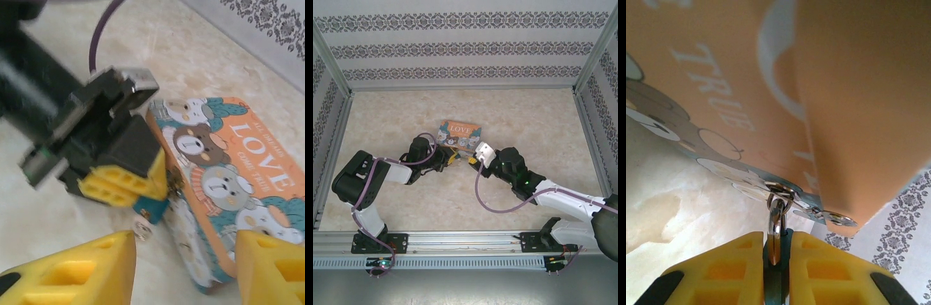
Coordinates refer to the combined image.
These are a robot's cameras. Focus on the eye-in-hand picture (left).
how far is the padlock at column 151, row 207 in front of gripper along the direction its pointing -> 102 mm more.
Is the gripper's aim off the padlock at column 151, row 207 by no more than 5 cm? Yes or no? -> no
